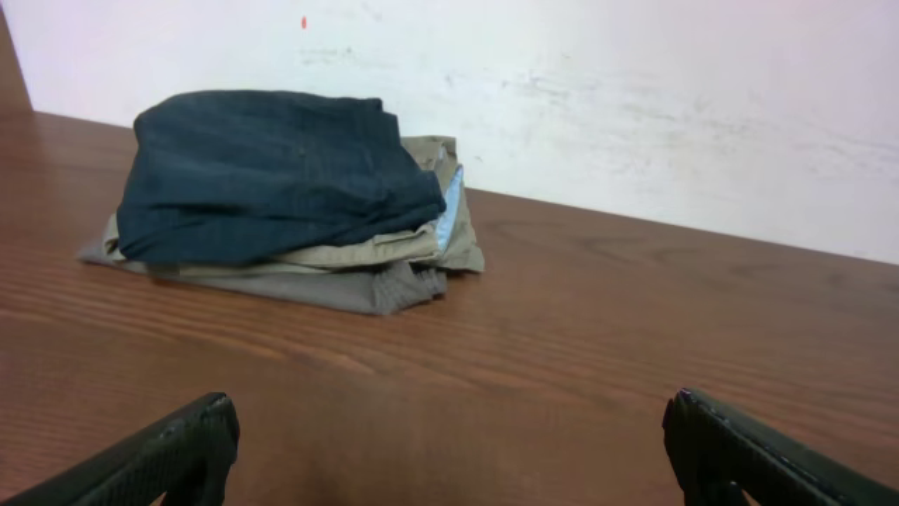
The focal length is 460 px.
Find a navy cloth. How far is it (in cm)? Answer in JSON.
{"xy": [276, 173], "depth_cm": 38.0}
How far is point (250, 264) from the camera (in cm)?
35.7
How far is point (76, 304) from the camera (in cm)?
32.1
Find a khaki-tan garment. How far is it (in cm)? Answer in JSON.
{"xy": [410, 245], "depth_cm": 37.0}
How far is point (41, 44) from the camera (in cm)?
54.6
